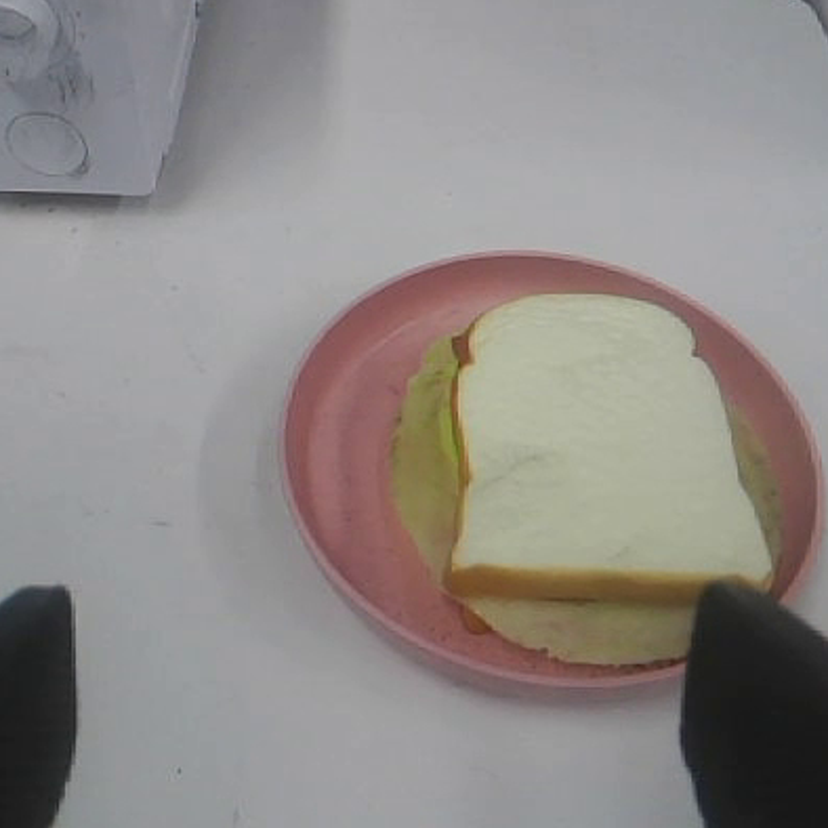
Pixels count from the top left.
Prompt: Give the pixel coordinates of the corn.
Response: Not in frame.

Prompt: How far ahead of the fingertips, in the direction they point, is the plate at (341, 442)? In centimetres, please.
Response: 29.2 centimeters.

